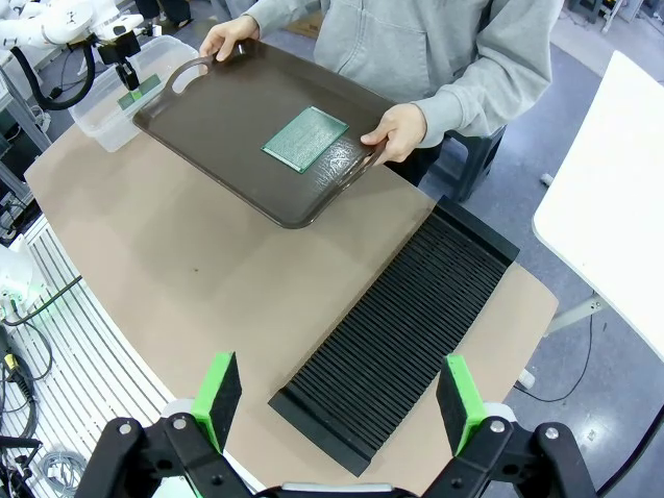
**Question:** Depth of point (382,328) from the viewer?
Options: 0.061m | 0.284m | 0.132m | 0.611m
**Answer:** 0.611m

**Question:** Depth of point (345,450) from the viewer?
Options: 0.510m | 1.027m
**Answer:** 0.510m

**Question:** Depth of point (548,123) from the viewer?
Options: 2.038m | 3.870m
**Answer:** 2.038m

